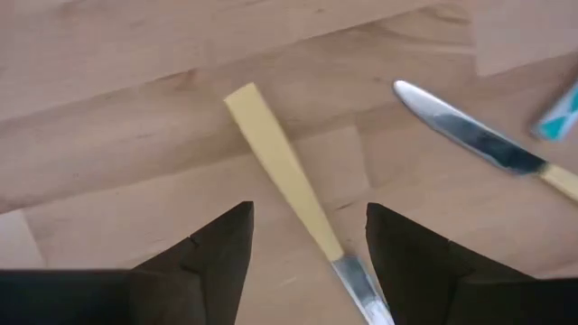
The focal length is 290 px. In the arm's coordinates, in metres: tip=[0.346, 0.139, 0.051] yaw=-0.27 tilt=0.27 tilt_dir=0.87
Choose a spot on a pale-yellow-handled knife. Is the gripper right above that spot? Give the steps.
Pale-yellow-handled knife: at (282, 169)
Spot straight below the gripper: (294, 186)
Offset right in the image: about -0.007 m
Offset up in the image: about 0.010 m
Image right, in the arm's axes = (cos(yaw), sin(yaw)) = (cos(-0.27), sin(-0.27)) = (0.964, -0.267)
Image up, in the arm's axes = (-sin(yaw), cos(yaw)) = (0.267, 0.964)
Move = offset right * image right + offset up * image up = -0.007 * (0.964, -0.267) + 0.010 * (0.267, 0.964) = (-0.004, 0.012) m
New position = tip + move = (0.346, 0.139) + (-0.004, 0.012) = (0.342, 0.151) m
Distance to move = sqrt((-0.004)^2 + 0.012^2) = 0.013 m
Lined up (within 0.02 m)? 0.013 < 0.02, so yes
